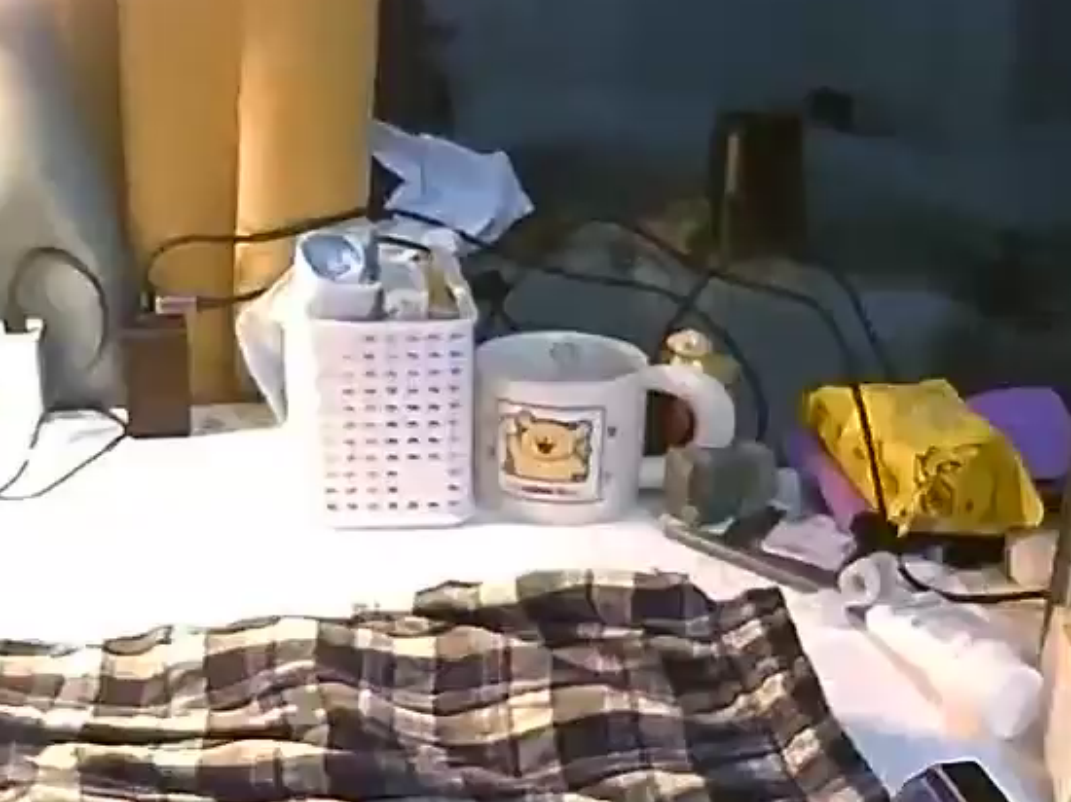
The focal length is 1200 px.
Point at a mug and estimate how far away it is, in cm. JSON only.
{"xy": [565, 401], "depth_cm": 61.4}
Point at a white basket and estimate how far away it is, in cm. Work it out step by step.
Position in the image: (380, 392)
Endpoints: (379, 322), (389, 524)
Apparent size = √((389 − 379)² + (524 − 322)²) = 202 px
Actual size ≈ 10.8 cm
Distance = focal length × actual size / apparent size = 1200 × 10.8 / 202 = 64.2 cm
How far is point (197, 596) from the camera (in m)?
0.56
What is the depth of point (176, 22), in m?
0.62
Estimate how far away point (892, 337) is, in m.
0.79
